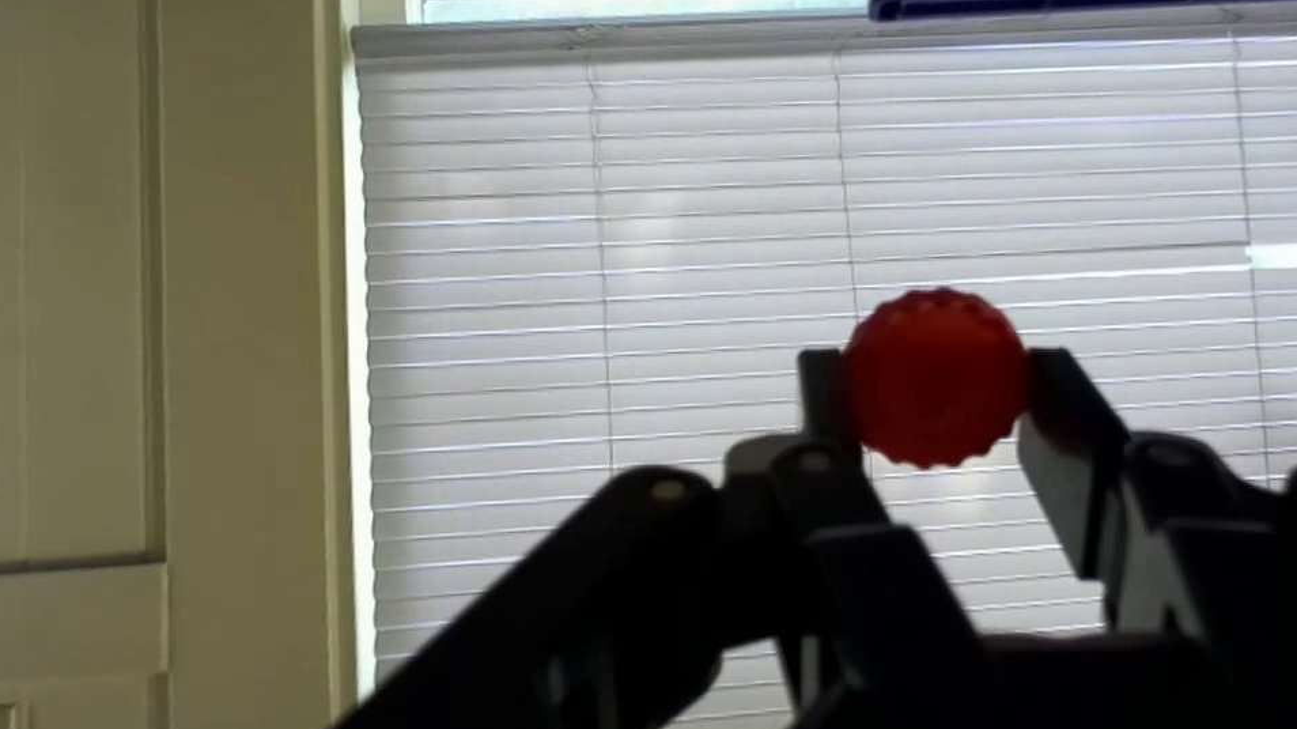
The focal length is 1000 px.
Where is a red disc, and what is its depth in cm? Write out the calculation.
Location: (933, 354)
Opposite edges: (929, 291), (945, 464)
Apparent size = sqrt((945 - 929)^2 + (464 - 291)^2) = 174 px
True size ≈ 2.9 cm
Distance = focal length * true size / apparent size = 1000 * 2.9 / 174 = 16.7 cm
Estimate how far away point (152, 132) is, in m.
0.738
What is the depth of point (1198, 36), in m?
0.823
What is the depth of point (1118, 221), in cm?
80.6
